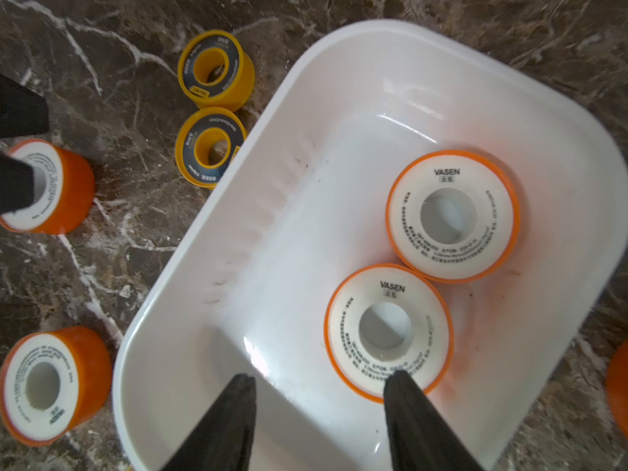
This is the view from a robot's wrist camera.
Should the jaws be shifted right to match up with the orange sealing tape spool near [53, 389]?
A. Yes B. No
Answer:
B
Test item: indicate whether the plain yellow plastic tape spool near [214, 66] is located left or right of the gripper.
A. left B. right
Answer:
A
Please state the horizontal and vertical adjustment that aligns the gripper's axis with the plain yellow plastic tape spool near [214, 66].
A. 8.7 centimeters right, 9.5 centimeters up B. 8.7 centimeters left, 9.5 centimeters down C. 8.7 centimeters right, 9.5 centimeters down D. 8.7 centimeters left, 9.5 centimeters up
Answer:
D
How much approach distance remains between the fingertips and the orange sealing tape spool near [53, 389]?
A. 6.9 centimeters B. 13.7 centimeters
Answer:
A
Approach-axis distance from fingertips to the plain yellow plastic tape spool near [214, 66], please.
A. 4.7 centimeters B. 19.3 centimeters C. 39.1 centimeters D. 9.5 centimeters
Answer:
B
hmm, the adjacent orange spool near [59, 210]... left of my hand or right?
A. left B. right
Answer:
A
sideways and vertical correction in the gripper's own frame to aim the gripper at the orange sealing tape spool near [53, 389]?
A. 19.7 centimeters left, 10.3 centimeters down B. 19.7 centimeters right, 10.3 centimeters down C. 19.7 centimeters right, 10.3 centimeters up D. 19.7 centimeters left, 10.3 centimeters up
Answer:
A
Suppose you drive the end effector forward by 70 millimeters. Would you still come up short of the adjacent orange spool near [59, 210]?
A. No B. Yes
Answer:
B
